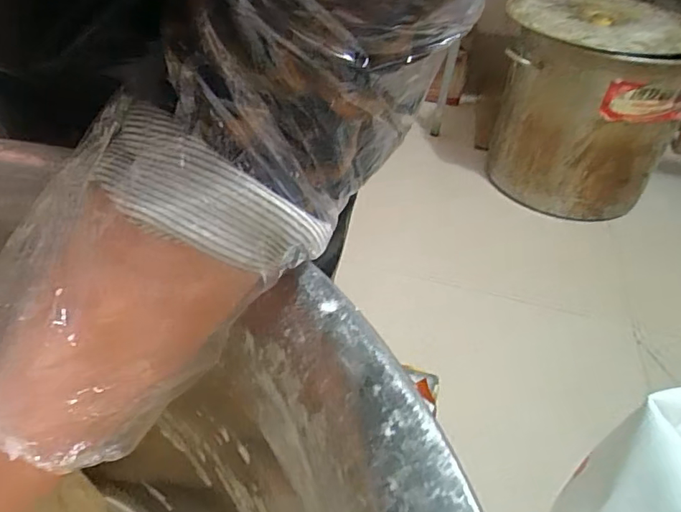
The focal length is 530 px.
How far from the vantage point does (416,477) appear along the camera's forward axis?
179mm

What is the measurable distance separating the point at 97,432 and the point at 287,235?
110 millimetres

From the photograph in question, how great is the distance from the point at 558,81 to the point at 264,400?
153.7 cm

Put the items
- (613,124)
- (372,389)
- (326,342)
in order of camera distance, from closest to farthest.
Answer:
(372,389) < (326,342) < (613,124)

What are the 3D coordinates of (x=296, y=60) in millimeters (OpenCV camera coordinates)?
(-15, -64, 172)

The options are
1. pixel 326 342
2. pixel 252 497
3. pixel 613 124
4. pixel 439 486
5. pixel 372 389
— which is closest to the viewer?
pixel 439 486

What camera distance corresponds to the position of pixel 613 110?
1.472 metres

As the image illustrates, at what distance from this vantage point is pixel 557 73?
1542 mm

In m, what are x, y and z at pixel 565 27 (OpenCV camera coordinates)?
(0.662, -0.675, 1.597)

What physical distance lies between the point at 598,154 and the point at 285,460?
1.505 metres

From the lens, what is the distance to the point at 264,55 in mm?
175

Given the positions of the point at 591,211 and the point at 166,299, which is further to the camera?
the point at 591,211

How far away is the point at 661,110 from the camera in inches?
57.53

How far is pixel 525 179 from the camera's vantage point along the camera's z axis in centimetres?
163.7

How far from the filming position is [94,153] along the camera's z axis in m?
0.203

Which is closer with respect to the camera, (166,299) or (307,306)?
(166,299)

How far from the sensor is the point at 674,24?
151.3cm

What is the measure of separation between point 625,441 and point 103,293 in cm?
35.5

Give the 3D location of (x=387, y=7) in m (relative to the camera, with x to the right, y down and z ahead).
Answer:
(0.015, -0.081, 0.173)

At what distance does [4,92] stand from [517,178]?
1.463 meters

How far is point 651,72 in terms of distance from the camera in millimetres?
1435

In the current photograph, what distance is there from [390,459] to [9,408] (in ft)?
0.459
